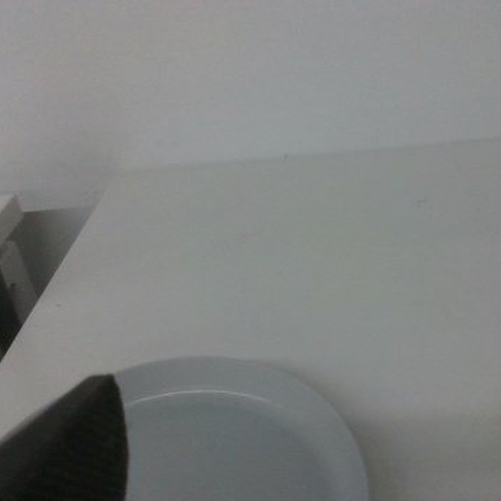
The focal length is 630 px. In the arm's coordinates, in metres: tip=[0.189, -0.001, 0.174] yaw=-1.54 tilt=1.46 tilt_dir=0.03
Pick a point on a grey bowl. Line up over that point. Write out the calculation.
Grey bowl: at (226, 432)
Going straight down, the gripper lands: below the image
Error right in the image ≈ -0.056 m
Error up in the image ≈ 0.150 m
Image right, in the arm's axes = (cos(yaw), sin(yaw)) = (cos(-1.54), sin(-1.54)) = (0.031, -1.000)
Image up, in the arm's axes = (-sin(yaw), cos(yaw)) = (1.000, 0.031)
Move = error right · image right + error up · image up = -0.056 · (0.031, -1.000) + 0.150 · (1.000, 0.031) = (0.148, 0.061) m
New position = tip + move = (0.189, -0.001) + (0.148, 0.061) = (0.337, 0.060) m
Length of the move = √(0.148² + 0.061²) = 0.160 m
Lined up to begin with (within 0.02 m)? 0.160 ≥ 0.02, so no
